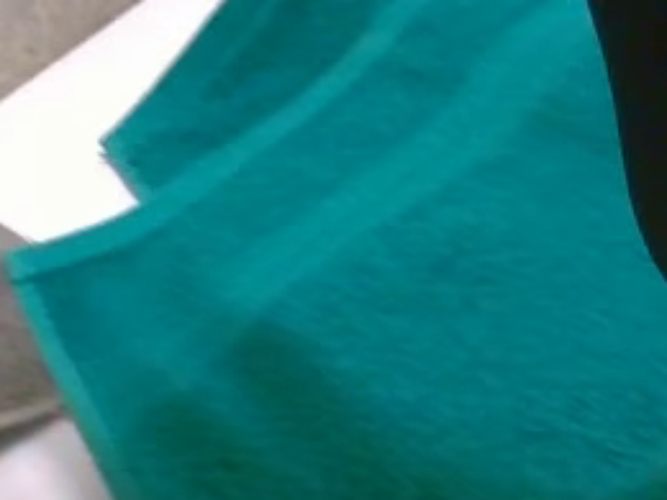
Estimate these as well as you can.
Looking at this photo, what's the depth of the surface at (93, 73) in m?

0.568

What is the distance between the camera and the surface at (37, 450) in m?

0.282

How far is the surface at (126, 24) from the surface at (8, 116) in m?

0.099

From the camera, how far is the surface at (126, 24) in m?

0.619

More than 0.46m between the camera and the surface at (8, 116)? True or false?

true

For this image, determine the depth of the surface at (121, 1). In m, please.

0.646

